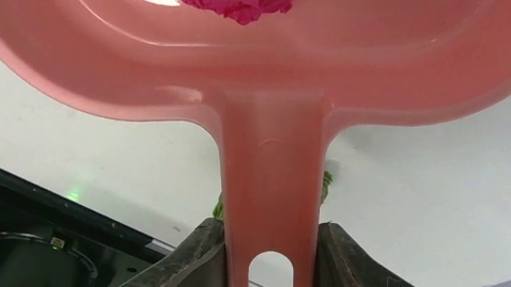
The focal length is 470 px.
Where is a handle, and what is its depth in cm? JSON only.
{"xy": [272, 122], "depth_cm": 10.9}
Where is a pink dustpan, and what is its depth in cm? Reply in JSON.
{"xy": [442, 8], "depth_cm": 13.1}
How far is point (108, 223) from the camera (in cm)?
26.7
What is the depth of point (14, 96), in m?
0.19
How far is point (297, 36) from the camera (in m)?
0.13
